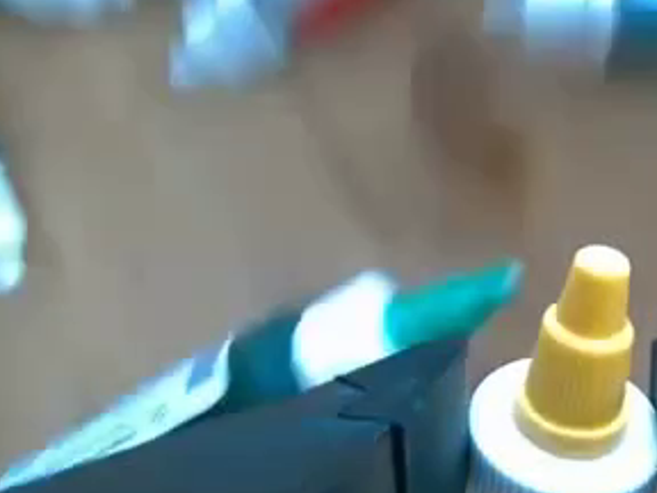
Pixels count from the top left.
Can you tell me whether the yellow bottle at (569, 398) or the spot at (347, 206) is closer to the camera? yellow bottle at (569, 398)
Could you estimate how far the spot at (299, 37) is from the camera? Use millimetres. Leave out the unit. 162
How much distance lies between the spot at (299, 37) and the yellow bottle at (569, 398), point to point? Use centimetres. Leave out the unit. 10.3
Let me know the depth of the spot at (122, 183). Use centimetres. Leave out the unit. 18.5
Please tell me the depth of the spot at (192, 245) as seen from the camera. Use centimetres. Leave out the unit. 18.2
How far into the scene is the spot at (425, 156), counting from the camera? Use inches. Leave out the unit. 6.2
